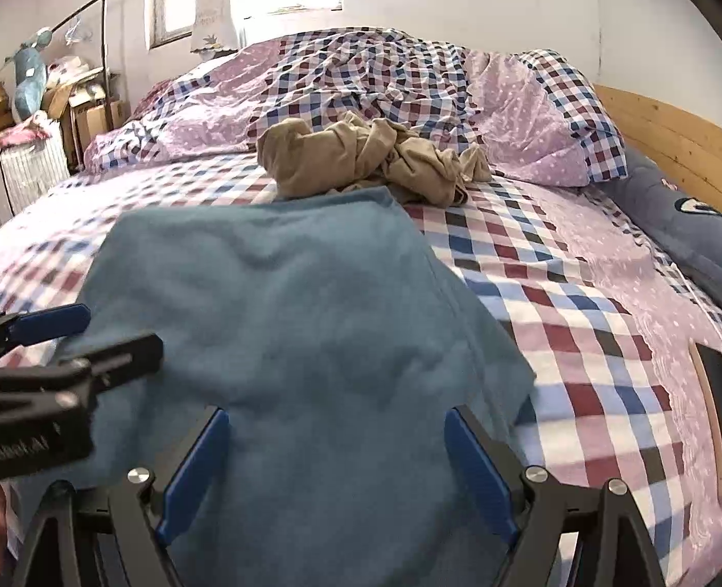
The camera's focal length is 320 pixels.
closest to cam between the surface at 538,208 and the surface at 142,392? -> The surface at 142,392.
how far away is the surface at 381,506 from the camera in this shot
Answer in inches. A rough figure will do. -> About 4 inches.
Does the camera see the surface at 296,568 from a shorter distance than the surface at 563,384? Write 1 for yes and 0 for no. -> 1
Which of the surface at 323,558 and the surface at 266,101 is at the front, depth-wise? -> The surface at 323,558.
